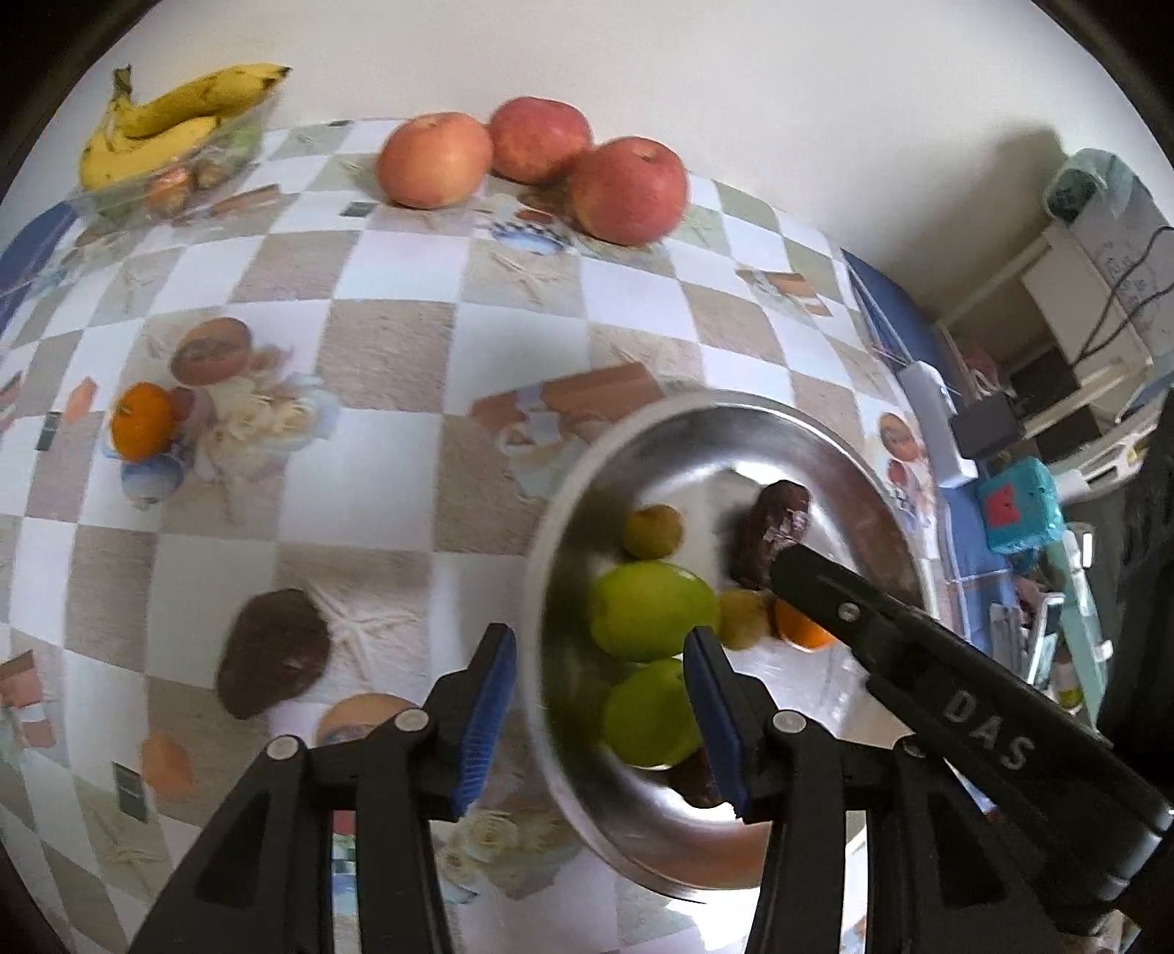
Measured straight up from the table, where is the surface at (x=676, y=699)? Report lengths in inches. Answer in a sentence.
It's 1.9 in up.
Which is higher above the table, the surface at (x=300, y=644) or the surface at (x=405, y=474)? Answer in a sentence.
It's the surface at (x=300, y=644).
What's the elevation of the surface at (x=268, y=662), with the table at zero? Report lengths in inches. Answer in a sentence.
It's 1.1 in up.
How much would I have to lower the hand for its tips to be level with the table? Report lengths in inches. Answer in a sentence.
The tips are 2.0 in up.
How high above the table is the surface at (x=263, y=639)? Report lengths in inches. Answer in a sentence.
Its height is 1.2 in.
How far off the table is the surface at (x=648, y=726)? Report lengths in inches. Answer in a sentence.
It's 1.7 in up.
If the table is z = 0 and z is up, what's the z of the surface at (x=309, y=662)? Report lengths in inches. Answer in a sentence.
It's 0.8 in up.
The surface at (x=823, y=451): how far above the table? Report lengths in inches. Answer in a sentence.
Its height is 0.8 in.
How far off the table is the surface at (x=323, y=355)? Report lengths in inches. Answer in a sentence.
Its height is 0.0 in.
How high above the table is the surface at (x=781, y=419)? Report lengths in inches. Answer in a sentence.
It's 1.0 in up.
